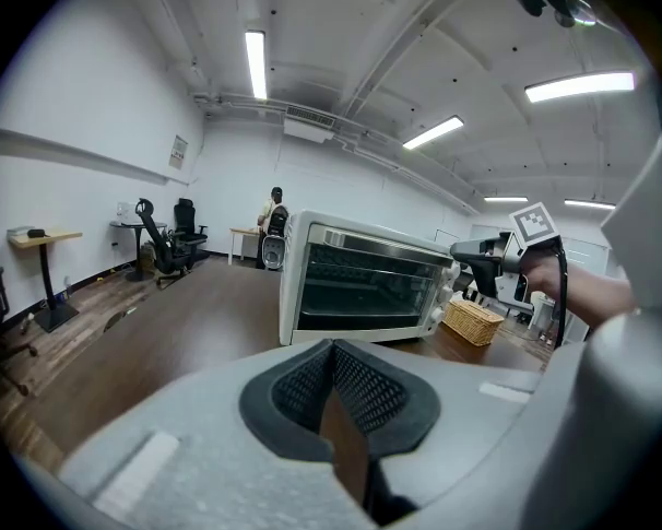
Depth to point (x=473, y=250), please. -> about 9.2 inches
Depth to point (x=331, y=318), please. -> about 12.5 inches
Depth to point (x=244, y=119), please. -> about 103.5 inches
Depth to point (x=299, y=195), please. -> about 136.4 inches
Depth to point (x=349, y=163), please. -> about 140.3 inches
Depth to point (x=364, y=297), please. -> about 18.2 inches
